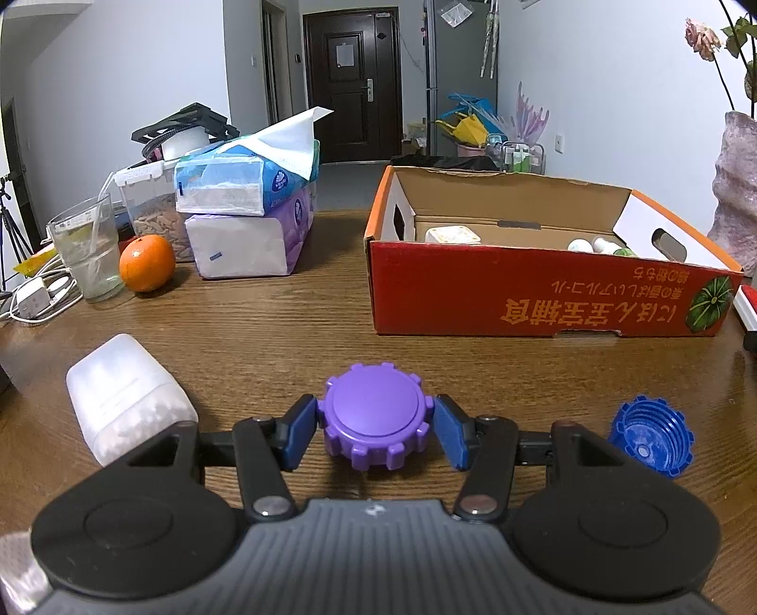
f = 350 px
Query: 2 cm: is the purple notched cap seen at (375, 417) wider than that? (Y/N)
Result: Y
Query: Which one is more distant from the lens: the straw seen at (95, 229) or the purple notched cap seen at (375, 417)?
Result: the straw
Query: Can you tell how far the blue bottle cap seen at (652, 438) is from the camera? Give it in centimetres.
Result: 14.5 cm
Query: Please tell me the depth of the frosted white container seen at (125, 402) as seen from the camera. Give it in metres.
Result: 0.147 m
